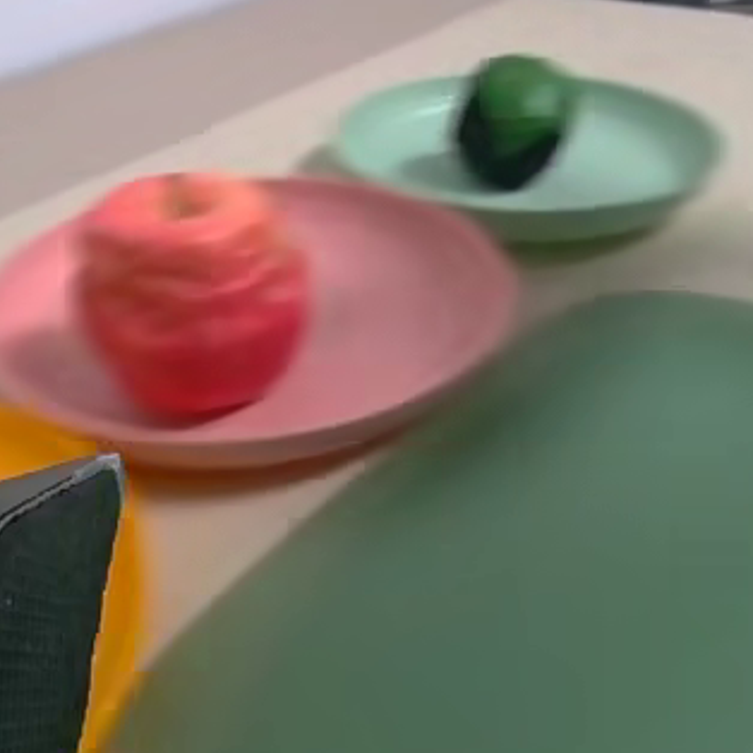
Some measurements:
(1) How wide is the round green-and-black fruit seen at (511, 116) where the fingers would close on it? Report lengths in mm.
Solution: Around 50 mm, I'd say.
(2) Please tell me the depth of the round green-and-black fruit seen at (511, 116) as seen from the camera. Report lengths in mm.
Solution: It's roughly 439 mm from the lens.
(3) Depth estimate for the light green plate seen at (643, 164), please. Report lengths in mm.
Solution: 484 mm.
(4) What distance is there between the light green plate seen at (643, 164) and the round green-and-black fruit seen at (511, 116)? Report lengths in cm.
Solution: Roughly 9 cm in a straight line.
